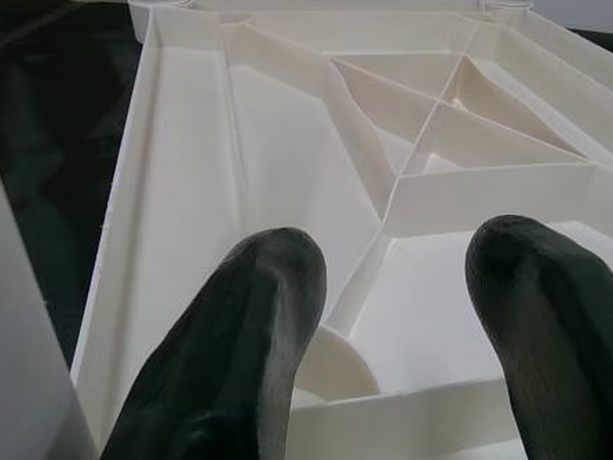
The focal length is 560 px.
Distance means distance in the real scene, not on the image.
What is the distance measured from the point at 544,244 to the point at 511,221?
0.045 ft

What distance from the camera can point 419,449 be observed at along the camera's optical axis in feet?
0.441

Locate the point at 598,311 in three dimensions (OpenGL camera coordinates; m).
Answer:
(0.035, -0.010, -0.064)

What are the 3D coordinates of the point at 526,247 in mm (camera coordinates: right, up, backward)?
(32, -3, -80)

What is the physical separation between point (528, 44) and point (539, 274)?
391 mm

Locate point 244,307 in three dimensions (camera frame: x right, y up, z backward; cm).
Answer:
(-0.7, -0.9, -6.9)

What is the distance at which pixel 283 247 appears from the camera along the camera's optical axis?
85 mm

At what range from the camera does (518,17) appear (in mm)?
487

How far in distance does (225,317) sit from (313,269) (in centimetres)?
2.7

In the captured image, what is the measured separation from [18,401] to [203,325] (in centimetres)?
2.2

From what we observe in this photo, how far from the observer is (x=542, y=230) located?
0.086 metres

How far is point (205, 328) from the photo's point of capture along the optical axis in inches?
2.65

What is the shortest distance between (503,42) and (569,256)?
0.429 metres

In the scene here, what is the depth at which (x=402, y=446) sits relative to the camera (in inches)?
5.23

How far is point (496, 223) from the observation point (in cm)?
9.5

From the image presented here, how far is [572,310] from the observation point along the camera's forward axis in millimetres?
65

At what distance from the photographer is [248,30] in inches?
15.27
